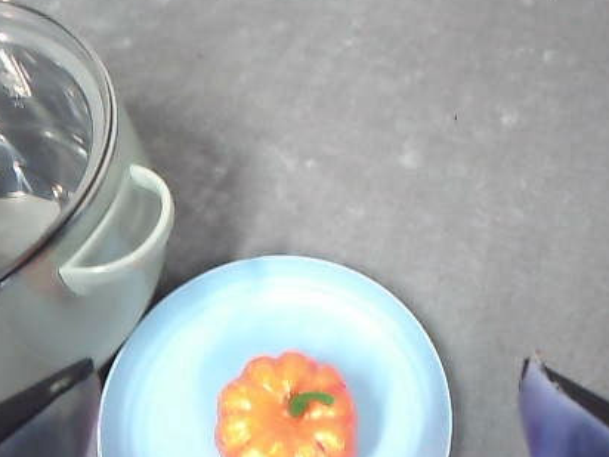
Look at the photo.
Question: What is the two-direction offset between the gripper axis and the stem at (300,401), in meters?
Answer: Aligning the claw with the stem at (300,401) in the gripper frame takes 0.004 meters to the left and 0.121 meters down.

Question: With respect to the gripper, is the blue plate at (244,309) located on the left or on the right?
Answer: Should be left.

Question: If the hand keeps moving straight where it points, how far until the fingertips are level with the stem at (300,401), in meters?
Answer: That'd be 0.169 meters.

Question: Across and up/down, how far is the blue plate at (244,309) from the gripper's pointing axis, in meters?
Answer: Go 0.042 meters to the left and 0.121 meters down.

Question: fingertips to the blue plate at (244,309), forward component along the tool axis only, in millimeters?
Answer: Something like 273 millimeters.

